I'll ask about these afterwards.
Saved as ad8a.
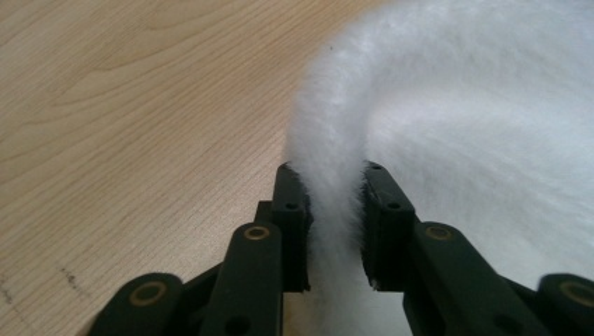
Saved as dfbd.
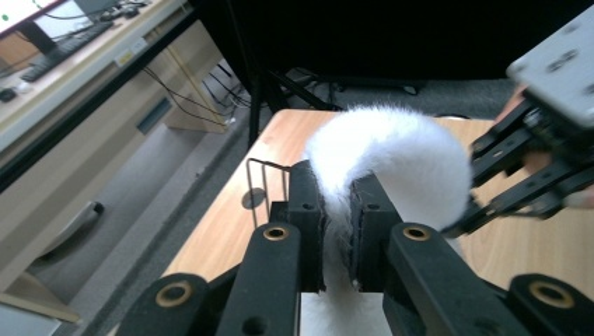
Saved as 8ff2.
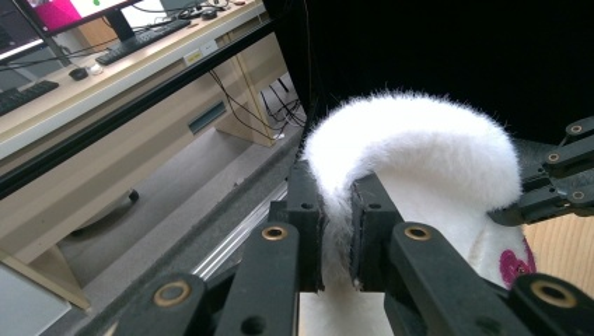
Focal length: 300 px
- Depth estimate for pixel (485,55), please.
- 1.071 metres
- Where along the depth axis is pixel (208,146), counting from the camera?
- 1.953 metres
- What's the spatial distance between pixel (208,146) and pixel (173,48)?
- 0.809 metres
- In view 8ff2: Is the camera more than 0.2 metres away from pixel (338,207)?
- No
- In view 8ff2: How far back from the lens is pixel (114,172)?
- 1.217 metres
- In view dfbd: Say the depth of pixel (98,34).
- 1.341 metres
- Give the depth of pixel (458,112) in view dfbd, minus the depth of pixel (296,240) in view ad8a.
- 1.245 metres
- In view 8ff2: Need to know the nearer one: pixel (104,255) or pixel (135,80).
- Pixel (135,80)
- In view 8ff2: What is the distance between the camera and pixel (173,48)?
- 1.226 metres
